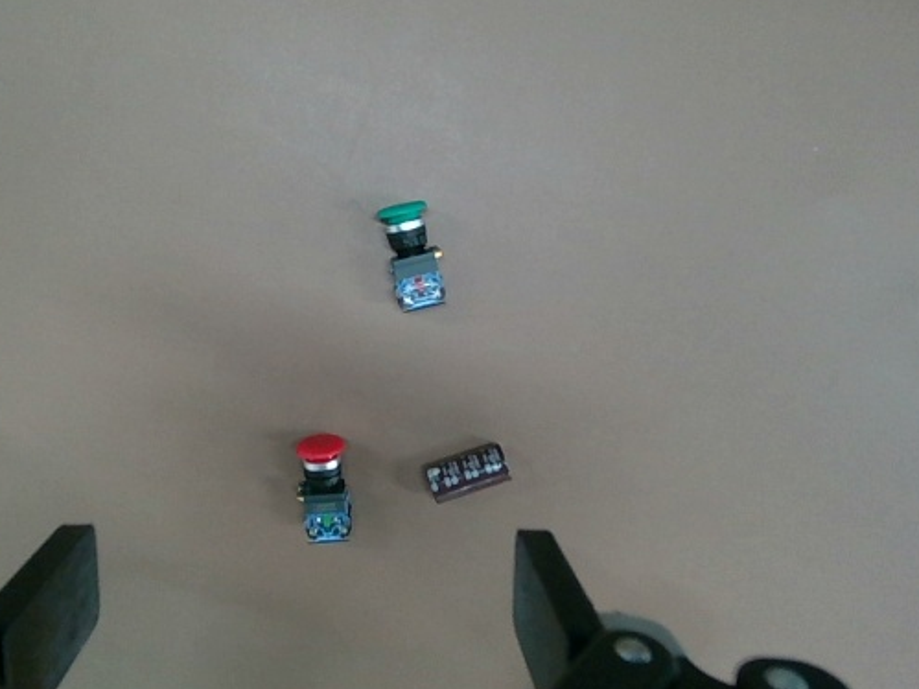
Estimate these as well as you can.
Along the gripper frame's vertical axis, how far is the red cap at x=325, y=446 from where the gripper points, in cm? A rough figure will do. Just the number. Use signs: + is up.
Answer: -11
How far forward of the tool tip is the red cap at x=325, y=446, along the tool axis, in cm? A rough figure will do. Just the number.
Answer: 37
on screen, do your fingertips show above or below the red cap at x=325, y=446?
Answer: below
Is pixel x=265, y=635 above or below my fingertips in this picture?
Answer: below
